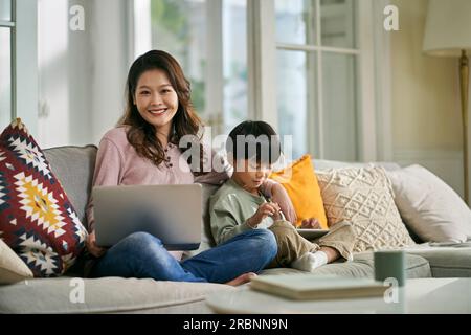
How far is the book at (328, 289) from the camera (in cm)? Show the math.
Edges: (250, 287), (390, 287)
Physical size ≈ 26.7 cm
Size in pixels = 390 - 250 = 140 px
Focal length ≈ 1400 px
Distance = focal length * physical size / size in pixels = 1400 * 26.7 / 140 = 267.0 cm
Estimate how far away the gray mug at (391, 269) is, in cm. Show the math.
Edges: (399, 250), (399, 287)
Physical size ≈ 8.5 cm
Size in pixels = 287 - 250 = 37 px
Distance = focal length * physical size / size in pixels = 1400 * 8.5 / 37 = 321.6 cm
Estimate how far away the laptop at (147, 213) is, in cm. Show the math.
Edges: (93, 217), (202, 217)
Physical size ≈ 30.2 cm
Size in pixels = 202 - 93 = 109 px
Distance = focal length * physical size / size in pixels = 1400 * 30.2 / 109 = 387.9 cm
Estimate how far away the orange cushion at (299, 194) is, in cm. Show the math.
Edges: (291, 164), (326, 229)
Physical size ≈ 29.2 cm
Size in pixels = sqrt((326 - 291)^2 + (229 - 164)^2) = 74 px
Distance = focal length * physical size / size in pixels = 1400 * 29.2 / 74 = 552.4 cm
